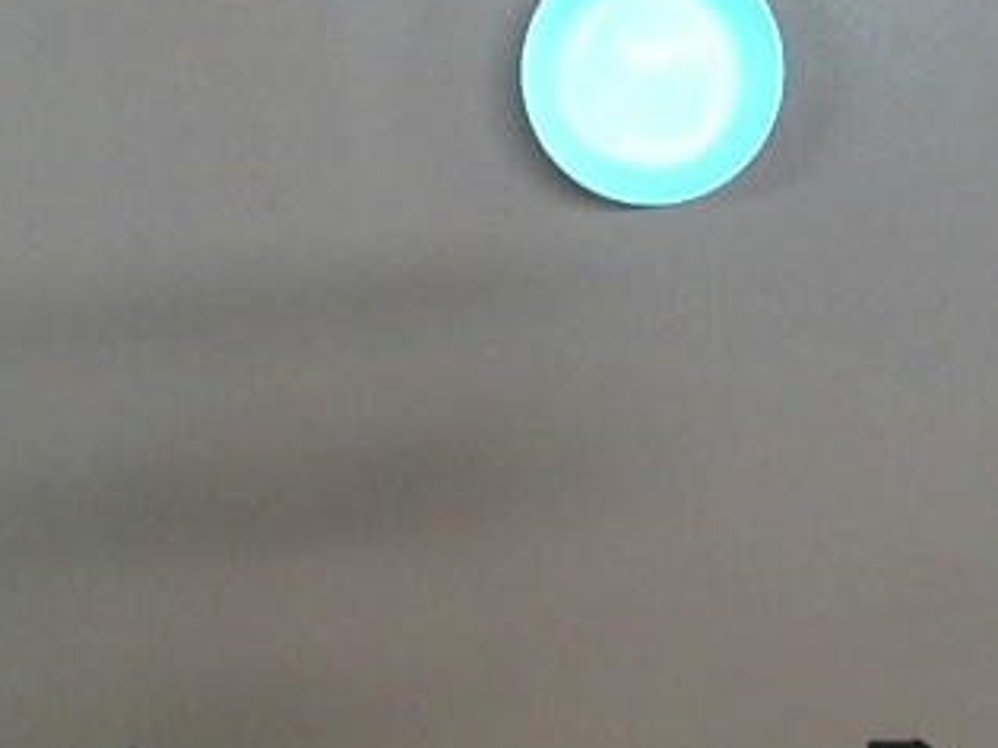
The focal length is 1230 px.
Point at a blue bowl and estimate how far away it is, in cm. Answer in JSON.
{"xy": [654, 45], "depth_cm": 58.9}
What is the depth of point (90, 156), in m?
0.606
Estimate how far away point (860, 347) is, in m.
0.622
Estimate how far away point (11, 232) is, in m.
0.614
